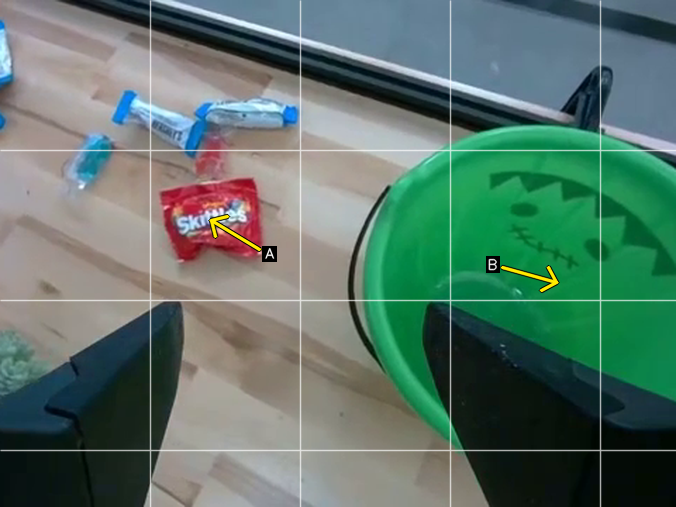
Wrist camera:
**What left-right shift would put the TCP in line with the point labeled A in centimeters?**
6.0 cm to the left

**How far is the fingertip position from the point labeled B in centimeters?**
roughly 26.8 cm

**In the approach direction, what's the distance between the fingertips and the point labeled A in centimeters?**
roughly 26.2 cm

